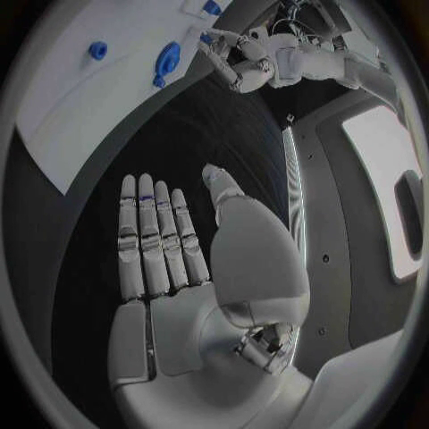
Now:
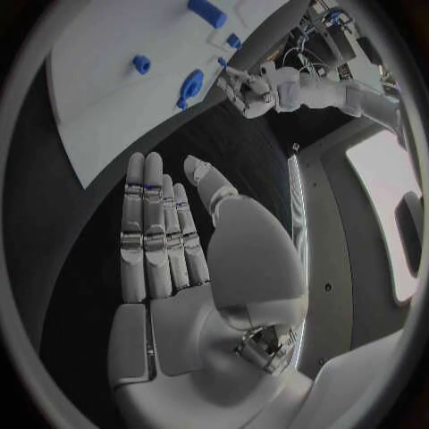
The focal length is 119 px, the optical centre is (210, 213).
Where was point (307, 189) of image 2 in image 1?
[303, 161]
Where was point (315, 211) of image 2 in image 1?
[312, 183]
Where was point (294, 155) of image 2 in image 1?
[289, 127]
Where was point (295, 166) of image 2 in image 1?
[290, 138]
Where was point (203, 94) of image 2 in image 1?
[183, 68]
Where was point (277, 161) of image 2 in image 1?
[271, 133]
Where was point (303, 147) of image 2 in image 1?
[298, 119]
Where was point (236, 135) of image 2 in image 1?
[227, 109]
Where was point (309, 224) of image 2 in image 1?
[305, 197]
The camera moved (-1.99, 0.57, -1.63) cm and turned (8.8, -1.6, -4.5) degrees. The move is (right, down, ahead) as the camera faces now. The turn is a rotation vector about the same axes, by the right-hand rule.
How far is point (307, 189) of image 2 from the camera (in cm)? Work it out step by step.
Match in image 1: (303, 161)
Lens distortion: too large to triangulate
Depth by eye ≈ 173.3 cm
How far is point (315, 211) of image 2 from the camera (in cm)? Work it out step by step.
Match in image 1: (312, 183)
Lens distortion: too large to triangulate
Depth by eye ≈ 141.3 cm
